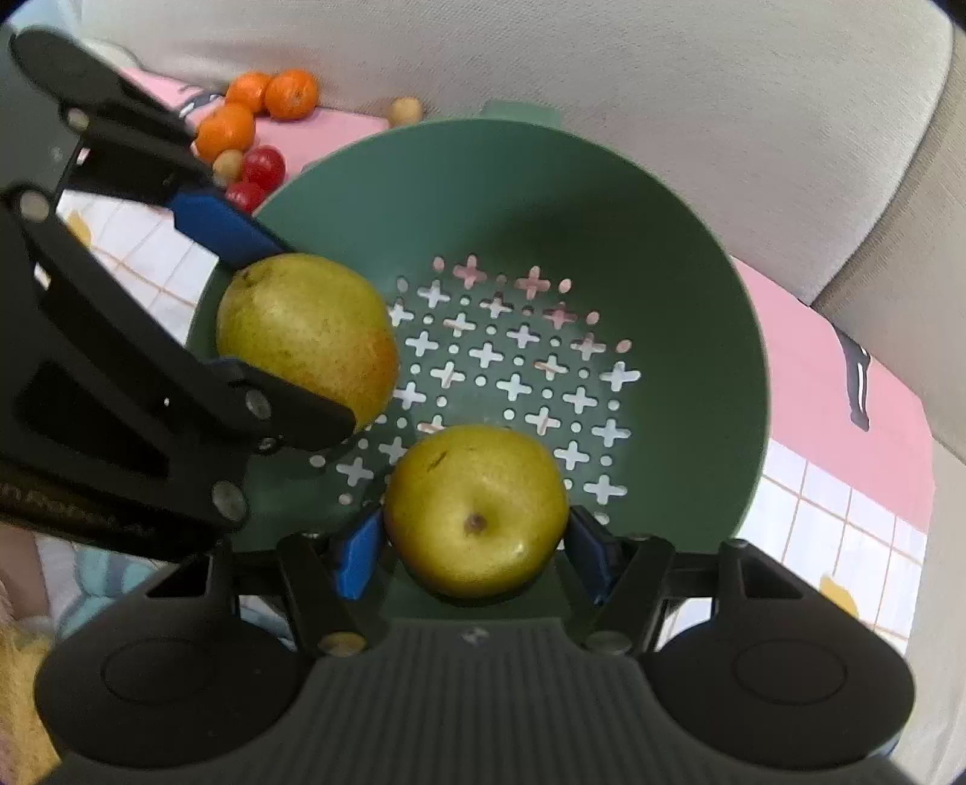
How wide must the gripper open to fit around the rounder yellow-green pear seen at (477, 497)?
approx. 5.1 centimeters

Tell me how far it is between the green colander seen at (561, 301) and the red tomato-like fruit seen at (263, 165).
approx. 19.7 centimeters

